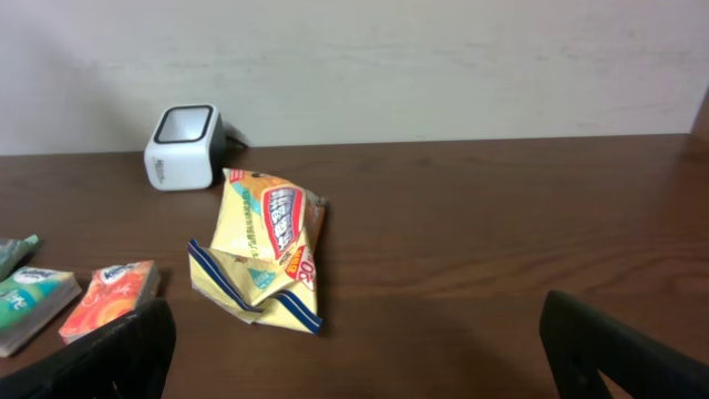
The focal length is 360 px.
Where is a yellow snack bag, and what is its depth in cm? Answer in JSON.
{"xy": [252, 272], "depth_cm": 28.5}
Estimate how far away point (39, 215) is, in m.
0.464
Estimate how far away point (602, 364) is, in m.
0.073
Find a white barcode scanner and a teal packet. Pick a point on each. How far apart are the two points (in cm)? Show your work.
White barcode scanner: pixel (183, 155), depth ≈ 47.1 cm
Teal packet: pixel (20, 248), depth ≈ 37.7 cm
Gap across the image ≈ 17.0 cm
Depth gap = 47.1 - 37.7 = 9.4 cm
Straight-line distance = √(gap across the image² + depth gap²) = √(17.0² + 9.4²) = 19.4 cm
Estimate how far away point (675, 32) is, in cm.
52.0
